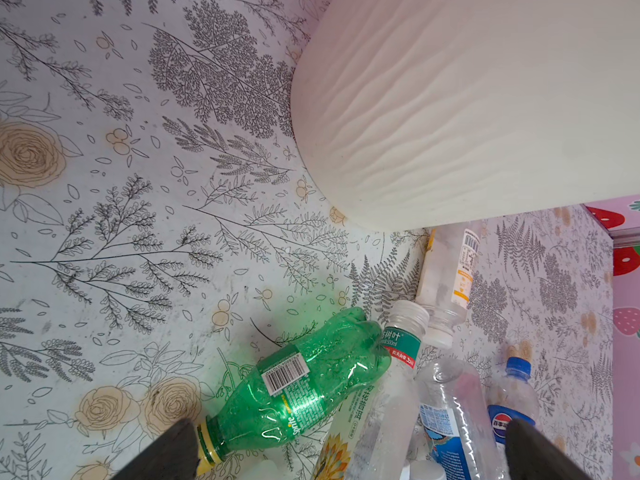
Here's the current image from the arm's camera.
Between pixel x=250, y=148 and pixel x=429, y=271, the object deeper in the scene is pixel x=429, y=271.
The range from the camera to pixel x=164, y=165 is 26.4 centimeters.
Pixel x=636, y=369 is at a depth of 63.8 centimeters.
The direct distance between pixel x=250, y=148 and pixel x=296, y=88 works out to 6.9 centimeters.
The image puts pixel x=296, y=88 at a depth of 30.8 centimeters.
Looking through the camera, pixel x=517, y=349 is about 46.4 centimeters away.
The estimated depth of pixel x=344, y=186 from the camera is 29.2 centimeters.
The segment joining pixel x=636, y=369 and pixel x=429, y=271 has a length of 71.0 centimeters.
